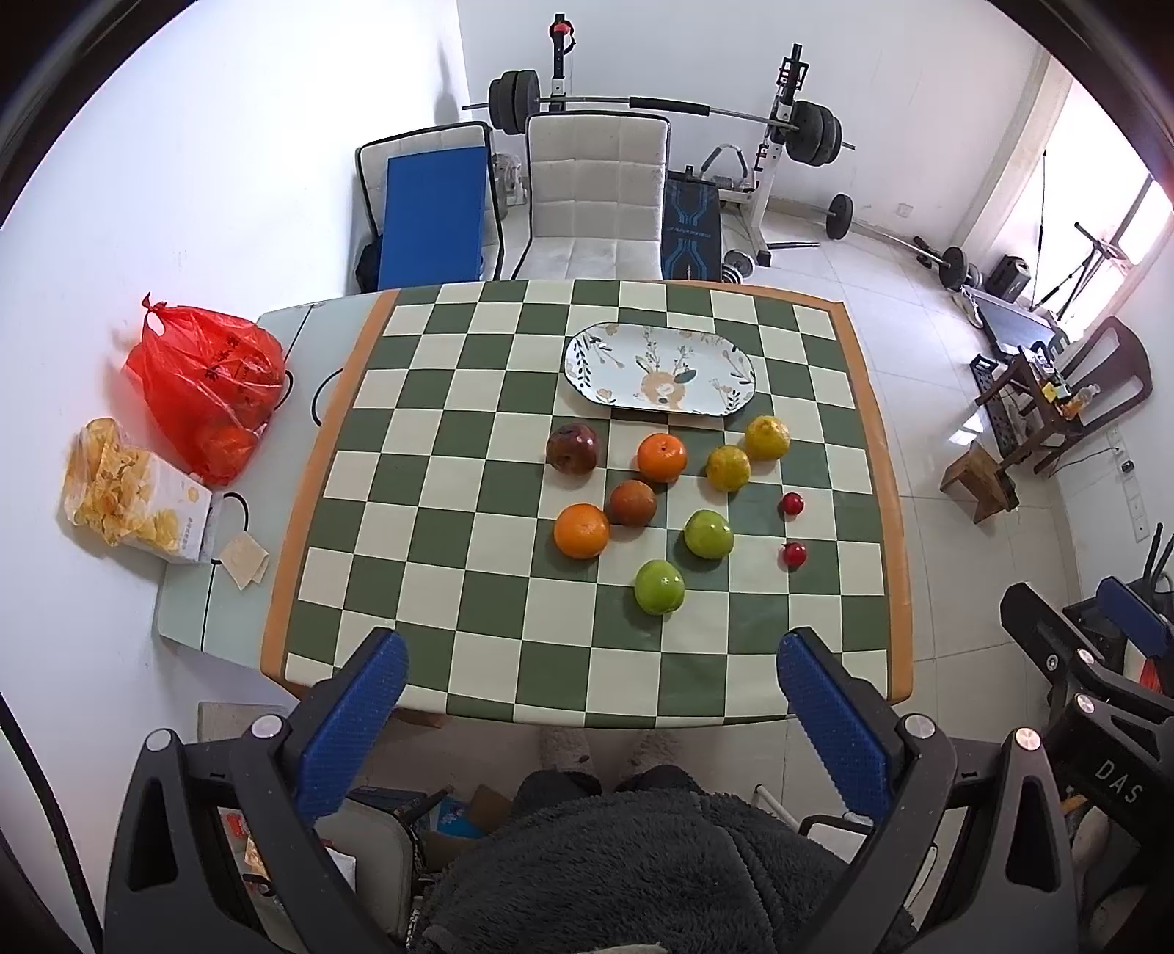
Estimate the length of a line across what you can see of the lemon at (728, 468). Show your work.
Actual span ≈ 5.8 cm
Edge pixels: (728, 445), (728, 492)
Apparent span = 492 - 445 = 47 px
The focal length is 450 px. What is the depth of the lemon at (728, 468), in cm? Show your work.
Depth = focal length * actual span / apparent span = 450 * 5.8 / 47 = 55.5 cm
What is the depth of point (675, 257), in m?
1.603
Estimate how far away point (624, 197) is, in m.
1.101
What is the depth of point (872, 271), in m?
1.893
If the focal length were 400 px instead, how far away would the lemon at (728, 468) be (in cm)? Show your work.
Depth = focal length * actual span / apparent span = 400 * 5.8 / 47 = 49.4 cm
